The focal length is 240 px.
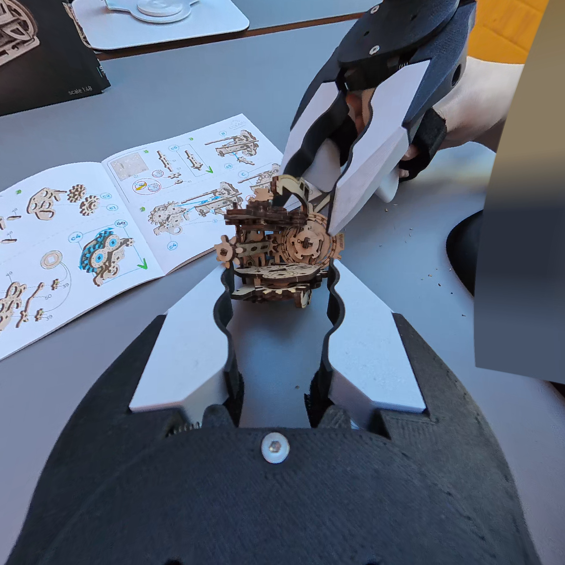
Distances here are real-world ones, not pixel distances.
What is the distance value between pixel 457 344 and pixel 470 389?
0.095 ft

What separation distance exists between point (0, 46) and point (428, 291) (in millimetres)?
419

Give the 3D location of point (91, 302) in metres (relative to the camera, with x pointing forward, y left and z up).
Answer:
(0.161, 0.129, -0.014)

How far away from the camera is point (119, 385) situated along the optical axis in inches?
2.63

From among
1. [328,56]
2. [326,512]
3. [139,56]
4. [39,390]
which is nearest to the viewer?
[326,512]

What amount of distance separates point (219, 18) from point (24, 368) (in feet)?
1.631

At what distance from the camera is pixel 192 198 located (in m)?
0.208

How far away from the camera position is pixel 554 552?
12.4cm

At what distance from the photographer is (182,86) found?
0.281 metres

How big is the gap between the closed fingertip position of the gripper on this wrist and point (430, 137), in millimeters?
127

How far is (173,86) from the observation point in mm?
280

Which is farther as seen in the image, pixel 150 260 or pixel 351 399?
pixel 150 260

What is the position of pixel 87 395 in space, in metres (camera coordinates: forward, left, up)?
(0.064, 0.053, -0.031)

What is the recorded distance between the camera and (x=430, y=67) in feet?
0.406

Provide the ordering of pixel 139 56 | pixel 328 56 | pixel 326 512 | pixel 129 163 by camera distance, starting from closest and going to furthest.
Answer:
pixel 326 512, pixel 129 163, pixel 139 56, pixel 328 56

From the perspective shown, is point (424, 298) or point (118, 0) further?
point (118, 0)

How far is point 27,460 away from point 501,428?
0.274 meters

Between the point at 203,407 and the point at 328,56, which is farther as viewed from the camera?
the point at 328,56

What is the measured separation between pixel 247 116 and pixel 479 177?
256mm

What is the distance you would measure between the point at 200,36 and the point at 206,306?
0.441 metres

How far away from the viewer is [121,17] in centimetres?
33.4

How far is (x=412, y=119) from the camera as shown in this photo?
0.395ft

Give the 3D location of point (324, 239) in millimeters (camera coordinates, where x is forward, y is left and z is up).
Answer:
(159, -28, 29)

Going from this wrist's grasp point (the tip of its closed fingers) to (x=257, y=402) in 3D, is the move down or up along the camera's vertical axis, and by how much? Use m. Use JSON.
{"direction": "down", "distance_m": 0.088}

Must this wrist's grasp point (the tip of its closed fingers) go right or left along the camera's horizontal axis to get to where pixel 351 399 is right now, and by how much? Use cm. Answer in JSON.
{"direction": "right", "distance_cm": 2.0}

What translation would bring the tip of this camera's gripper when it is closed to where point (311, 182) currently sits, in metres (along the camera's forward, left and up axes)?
(0.036, -0.024, 0.065)

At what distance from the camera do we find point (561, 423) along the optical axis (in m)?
0.151
